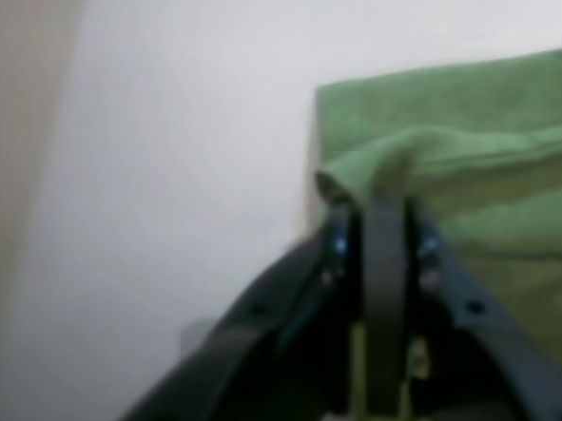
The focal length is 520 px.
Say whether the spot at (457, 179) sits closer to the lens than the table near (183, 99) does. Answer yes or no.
yes
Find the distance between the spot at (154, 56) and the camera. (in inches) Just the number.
8.8
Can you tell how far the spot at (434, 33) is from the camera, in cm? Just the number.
18.8
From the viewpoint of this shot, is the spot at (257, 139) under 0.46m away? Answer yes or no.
yes
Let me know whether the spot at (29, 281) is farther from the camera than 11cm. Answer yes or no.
yes
